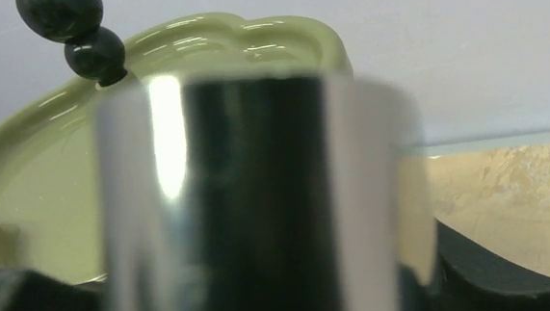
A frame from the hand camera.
From where this photo was taken, how far away is the point at (6, 138)? [mm] Digits only.

242

what depth is the point at (41, 9) at
[mm] Digits only.

157

Given 760 millimeters, is the point at (18, 107) nearer the camera than that? True or false?

true

From this vantage point, how far off is the point at (160, 43)? [mm] Digits only.

258

Please tell me the depth of the point at (469, 22) as seen from the camera. [mm] Digits only.

372

Depth comparison between the point at (456, 133) and the point at (68, 234): which is farther?

point at (456, 133)

